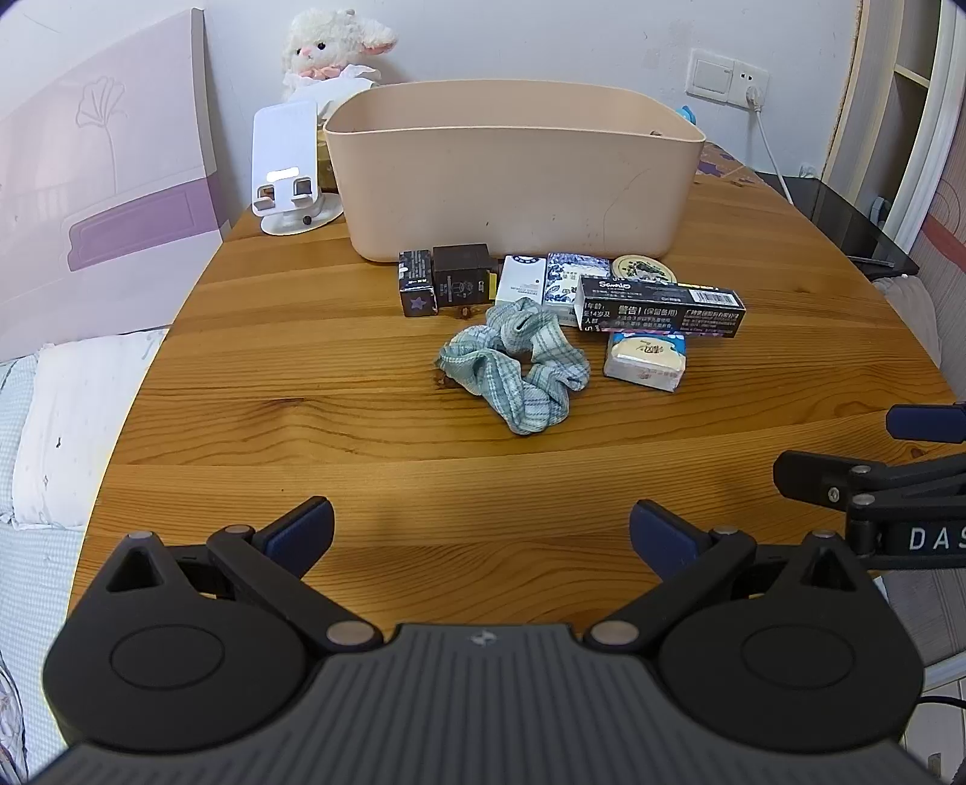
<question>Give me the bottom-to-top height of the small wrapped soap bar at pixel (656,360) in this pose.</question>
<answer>0.02 m.</answer>
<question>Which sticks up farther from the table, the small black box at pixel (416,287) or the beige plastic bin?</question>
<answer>The beige plastic bin.</answer>
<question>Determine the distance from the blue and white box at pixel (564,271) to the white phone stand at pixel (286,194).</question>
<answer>0.27 m.</answer>
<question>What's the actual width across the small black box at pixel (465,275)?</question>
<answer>0.04 m.</answer>
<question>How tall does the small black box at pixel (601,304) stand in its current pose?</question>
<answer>0.05 m.</answer>
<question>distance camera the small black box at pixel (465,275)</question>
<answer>0.30 m.</answer>
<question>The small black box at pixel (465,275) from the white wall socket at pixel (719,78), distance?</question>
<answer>0.69 m.</answer>
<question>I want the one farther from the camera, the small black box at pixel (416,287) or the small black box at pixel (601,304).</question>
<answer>The small black box at pixel (416,287).</answer>
